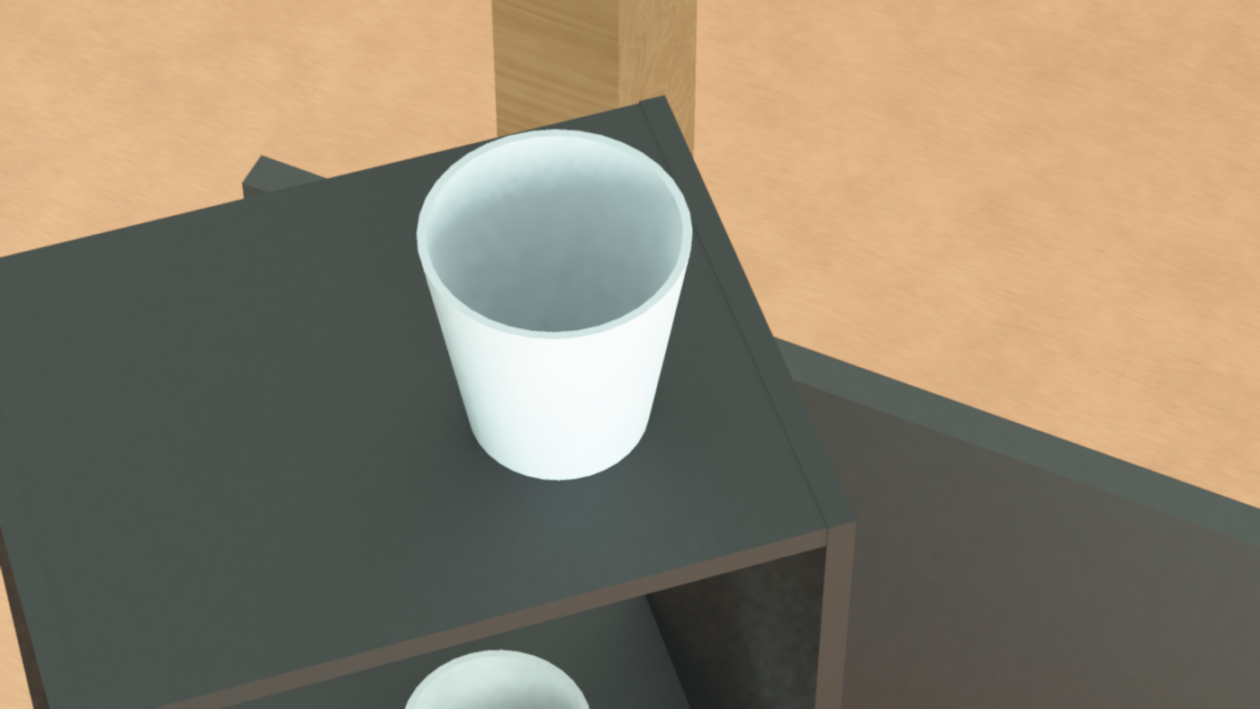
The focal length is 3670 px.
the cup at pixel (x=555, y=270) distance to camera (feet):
4
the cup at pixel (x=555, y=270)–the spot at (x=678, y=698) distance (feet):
1
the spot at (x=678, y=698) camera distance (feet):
5
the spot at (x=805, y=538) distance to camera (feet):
4
